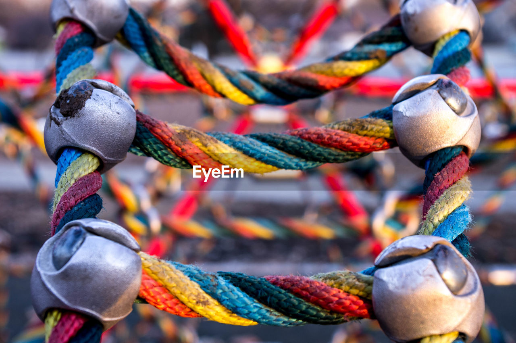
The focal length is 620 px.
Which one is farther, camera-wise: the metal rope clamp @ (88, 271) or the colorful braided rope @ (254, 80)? the colorful braided rope
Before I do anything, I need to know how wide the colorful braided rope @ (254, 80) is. about 1.5cm
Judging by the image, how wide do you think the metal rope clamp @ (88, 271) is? about 4.8cm
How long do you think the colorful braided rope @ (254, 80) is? about 16.0cm
